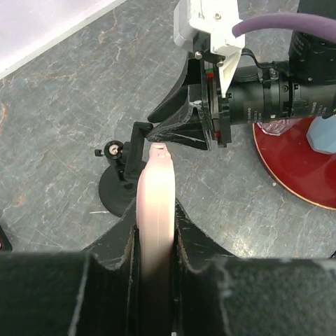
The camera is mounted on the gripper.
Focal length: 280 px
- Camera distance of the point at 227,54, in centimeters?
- Relative to the camera, the point at 227,54 sits at a depth of 20.7 cm.
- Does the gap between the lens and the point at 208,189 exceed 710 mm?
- no
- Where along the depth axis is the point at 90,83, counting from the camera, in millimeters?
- In camera coordinates, the point at 90,83 has a depth of 586 mm.
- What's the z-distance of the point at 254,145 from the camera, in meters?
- Relative to the camera, the point at 254,145 sits at a depth of 0.542 m.
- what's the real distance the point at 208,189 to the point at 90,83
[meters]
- The distance separating the point at 208,189 and the point at 90,83 is roughly 0.336 m.
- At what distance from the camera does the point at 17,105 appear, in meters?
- The z-distance from the camera to the point at 17,105 is 0.566 m.
